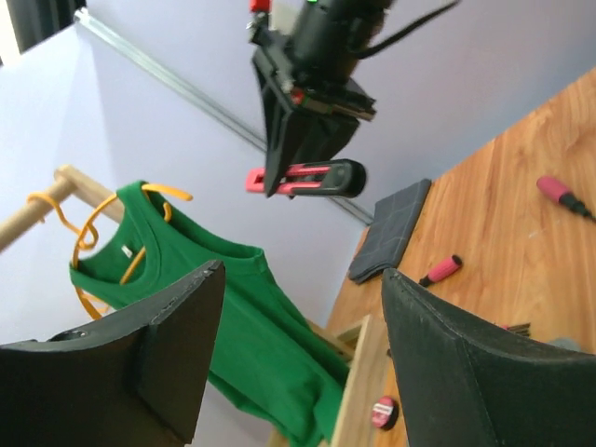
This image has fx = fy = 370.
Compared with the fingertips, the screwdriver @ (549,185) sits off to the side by 30.1 centimetres to the right.
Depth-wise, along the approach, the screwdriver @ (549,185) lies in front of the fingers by 25.1 centimetres.
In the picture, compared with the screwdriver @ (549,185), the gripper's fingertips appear lower.
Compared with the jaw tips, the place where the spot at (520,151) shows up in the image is higher.
